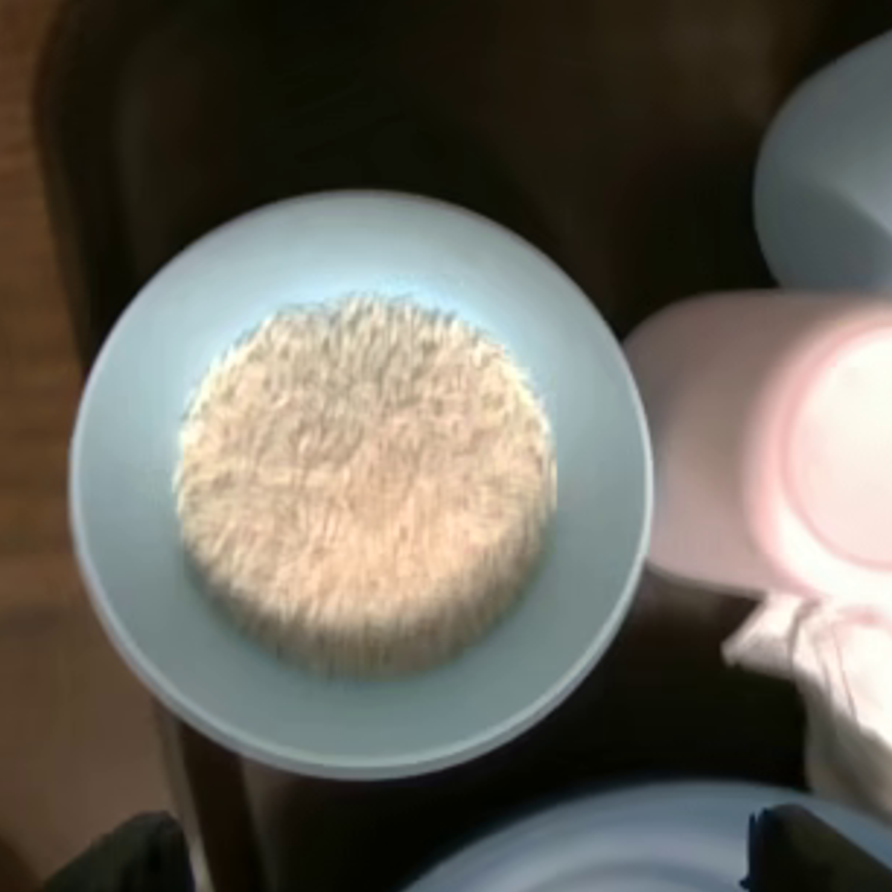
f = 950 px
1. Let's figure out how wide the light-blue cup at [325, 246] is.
around 119 millimetres
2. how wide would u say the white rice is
around 94 millimetres
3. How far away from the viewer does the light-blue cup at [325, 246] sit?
around 211 millimetres
